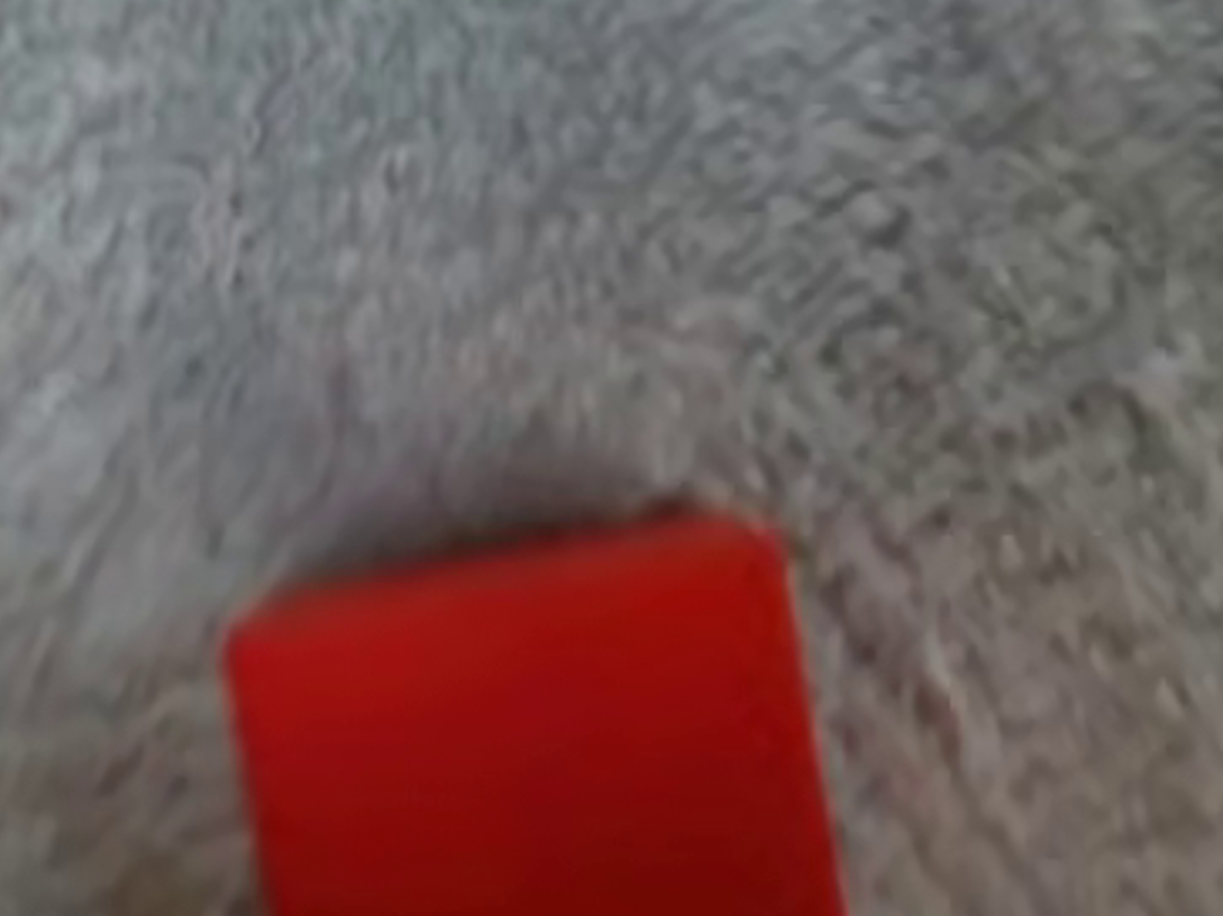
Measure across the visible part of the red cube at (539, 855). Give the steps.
Actual size: about 3.9 cm
Endpoints: (271, 902), (822, 806)
Size in pixels = sqrt((822 - 271)^2 + (902 - 806)^2) = 559 px
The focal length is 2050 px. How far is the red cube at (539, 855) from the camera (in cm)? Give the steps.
Depth = focal length * actual size / size in pixels = 2050 * 3.9 / 559 = 14.3 cm
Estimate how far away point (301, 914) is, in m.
0.142
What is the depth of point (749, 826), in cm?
14.2
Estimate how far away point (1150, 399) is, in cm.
18.4
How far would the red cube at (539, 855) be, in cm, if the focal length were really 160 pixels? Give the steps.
Depth = focal length * actual size / size in pixels = 160 * 3.9 / 559 = 1.1 cm
